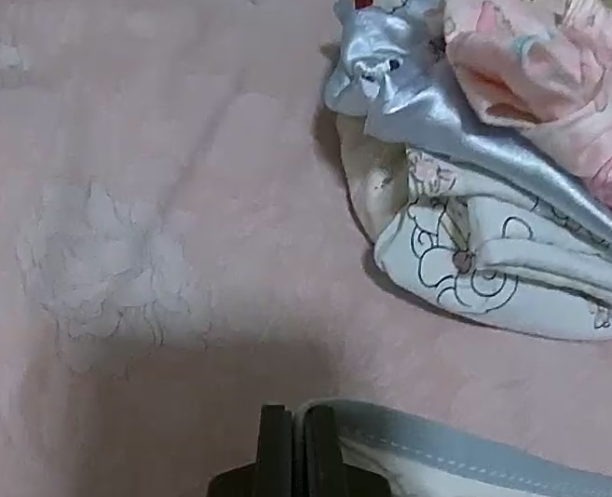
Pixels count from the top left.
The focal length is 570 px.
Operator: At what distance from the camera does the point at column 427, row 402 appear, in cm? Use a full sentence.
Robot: The camera is separated from the point at column 427, row 402 by 18.7 centimeters.
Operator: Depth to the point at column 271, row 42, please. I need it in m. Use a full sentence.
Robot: In this image, the depth of the point at column 271, row 42 is roughly 0.343 meters.
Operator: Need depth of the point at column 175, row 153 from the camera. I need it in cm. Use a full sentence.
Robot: The range from the camera to the point at column 175, row 153 is 25.1 centimeters.
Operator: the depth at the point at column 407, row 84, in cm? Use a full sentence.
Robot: Relative to the camera, the point at column 407, row 84 sits at a depth of 19.3 centimeters.
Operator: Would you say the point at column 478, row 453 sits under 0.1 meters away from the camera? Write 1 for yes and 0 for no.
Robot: 0
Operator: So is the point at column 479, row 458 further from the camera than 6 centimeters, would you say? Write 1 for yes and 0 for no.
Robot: 1
